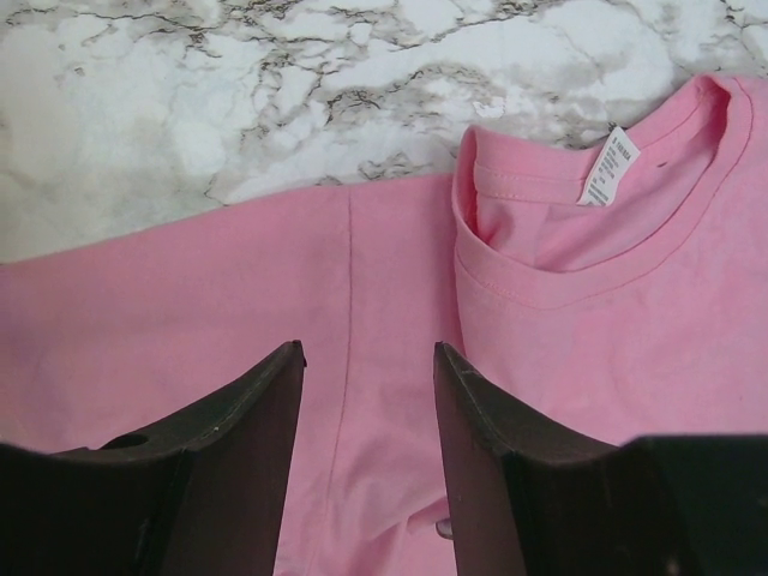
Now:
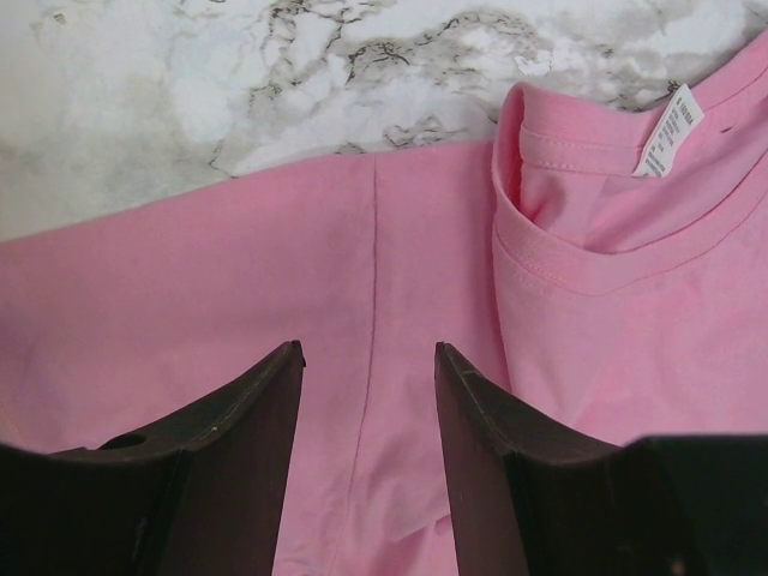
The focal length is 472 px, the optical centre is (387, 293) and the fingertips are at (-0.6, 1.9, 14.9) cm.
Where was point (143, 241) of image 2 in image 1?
[144, 261]
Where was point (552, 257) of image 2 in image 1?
[506, 275]
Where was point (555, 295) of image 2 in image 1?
[509, 309]
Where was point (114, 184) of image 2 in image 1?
[120, 211]
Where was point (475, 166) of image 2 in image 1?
[439, 196]
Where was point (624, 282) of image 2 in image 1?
[576, 298]
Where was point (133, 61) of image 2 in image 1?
[141, 107]
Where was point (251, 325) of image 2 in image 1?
[239, 336]
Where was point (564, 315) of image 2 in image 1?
[519, 326]
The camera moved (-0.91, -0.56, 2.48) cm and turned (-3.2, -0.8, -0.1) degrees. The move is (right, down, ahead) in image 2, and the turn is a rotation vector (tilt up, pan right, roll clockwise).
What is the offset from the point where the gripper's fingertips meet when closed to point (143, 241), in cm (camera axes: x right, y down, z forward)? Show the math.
Match in image 1: (144, 261)
Lens distortion: small
Without the rotation = (144, 261) rotated by (3.2, 0.8, 0.1) degrees = (151, 234)
Disparity in x = 151 - 143 = 8 px, too small to triangulate
Estimated depth ≈ 18.6 cm
Right of the camera = (x - centre x) × depth / focal length = (143 - 387) × 18.6 / 472 = -9.6 cm
Down from the camera = (y - centre y) × depth / focal length = (241 - 293) × 18.6 / 472 = -2.0 cm
Offset = (right, down, depth) - fingertips = (-9.6, -2.0, 18.6) - (-0.6, 1.9, 14.9) = (-9.0, -3.9, 3.7) cm
Between the fingers? no
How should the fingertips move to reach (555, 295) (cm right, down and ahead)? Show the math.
Match in image 1: (509, 309)
Lens distortion: small
Without the rotation = (509, 309) rotated by (3.2, 0.8, 0.1) degrees = (516, 283)
Disparity in x = 516 - 555 = -39 px
Pixels from centre = 516 - 387 = 129 px
Depth = (focal length × move right - pixels from centre × move ahead) / disparity = (472 × (-0.91) - 129 × 2.48) / (-39) = (-429.52 - 319.92) / (-39) = -749.44 / (-39) = 19.2 cm
Right of the camera = (x - centre x) × depth / focal length = (555 - 387) × 19.2 / 472 = 6.8 cm
Down from the camera = (y - centre y) × depth / focal length = (295 - 293) × 19.2 / 472 = 0.1 cm
Offset = (right, down, depth) - fingertips = (6.8, 0.1, 19.2) - (-0.6, 1.9, 14.9) = (7.4, -1.8, 4.3) cm
Between the fingers? no
